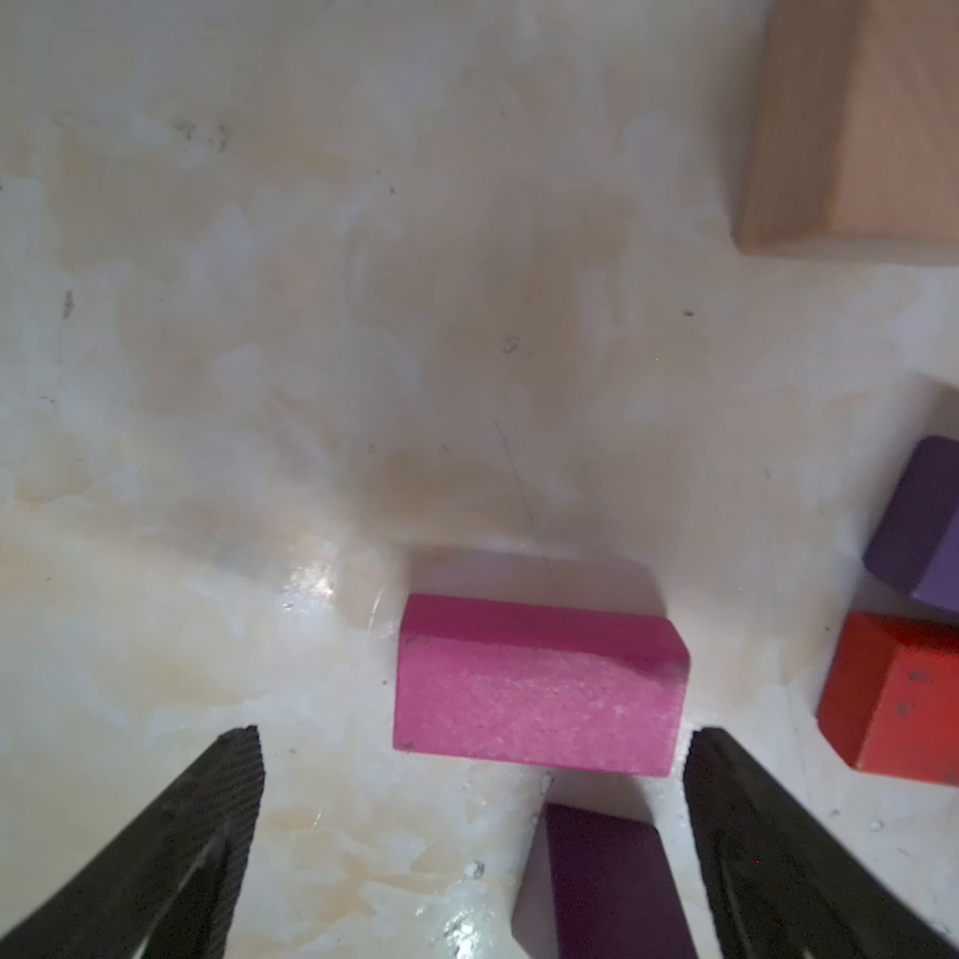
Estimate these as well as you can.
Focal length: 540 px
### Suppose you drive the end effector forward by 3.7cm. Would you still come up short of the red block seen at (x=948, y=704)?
No

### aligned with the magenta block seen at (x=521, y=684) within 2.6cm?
Yes

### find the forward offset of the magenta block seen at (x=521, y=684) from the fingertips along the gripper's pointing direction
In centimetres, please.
1.7cm

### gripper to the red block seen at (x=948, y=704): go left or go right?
Right

